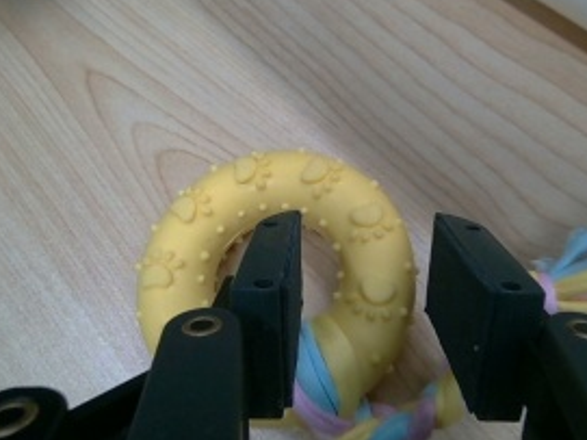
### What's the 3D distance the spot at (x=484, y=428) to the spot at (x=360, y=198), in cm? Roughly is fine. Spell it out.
Six centimetres.

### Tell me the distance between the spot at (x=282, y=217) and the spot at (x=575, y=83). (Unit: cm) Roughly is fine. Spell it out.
Eleven centimetres.

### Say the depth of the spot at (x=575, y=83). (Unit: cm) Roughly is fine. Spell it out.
Fourteen centimetres.

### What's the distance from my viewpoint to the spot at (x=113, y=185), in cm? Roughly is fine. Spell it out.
Fifteen centimetres.

